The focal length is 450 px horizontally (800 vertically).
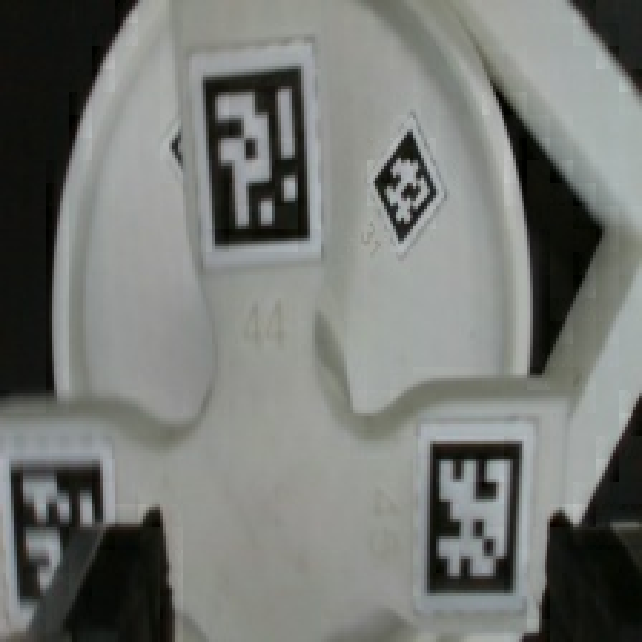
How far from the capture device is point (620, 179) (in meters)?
0.17

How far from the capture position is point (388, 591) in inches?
3.99

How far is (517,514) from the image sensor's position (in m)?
0.10

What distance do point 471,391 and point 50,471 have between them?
0.299 ft

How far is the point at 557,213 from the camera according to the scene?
20.4 cm

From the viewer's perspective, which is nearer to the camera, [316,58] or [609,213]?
[316,58]

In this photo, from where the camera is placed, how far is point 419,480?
3.89 inches

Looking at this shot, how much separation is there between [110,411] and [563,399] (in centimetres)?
9.8

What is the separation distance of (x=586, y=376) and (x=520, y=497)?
108 mm

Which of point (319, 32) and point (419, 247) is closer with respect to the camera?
point (319, 32)

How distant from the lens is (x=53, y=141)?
19.8 cm

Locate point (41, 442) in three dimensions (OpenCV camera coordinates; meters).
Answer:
(-0.060, 0.015, 0.096)

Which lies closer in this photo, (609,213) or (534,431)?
(534,431)

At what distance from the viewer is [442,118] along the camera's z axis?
19.6 centimetres

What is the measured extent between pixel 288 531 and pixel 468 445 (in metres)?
0.04

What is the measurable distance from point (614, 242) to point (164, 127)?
19.6 centimetres

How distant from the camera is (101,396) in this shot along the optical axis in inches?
8.16

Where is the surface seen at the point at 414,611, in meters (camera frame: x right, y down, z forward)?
(0.020, 0.037, 0.102)

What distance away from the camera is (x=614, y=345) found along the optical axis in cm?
18.3

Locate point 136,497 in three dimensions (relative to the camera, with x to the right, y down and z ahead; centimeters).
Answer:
(-4.1, 2.2, 9.8)
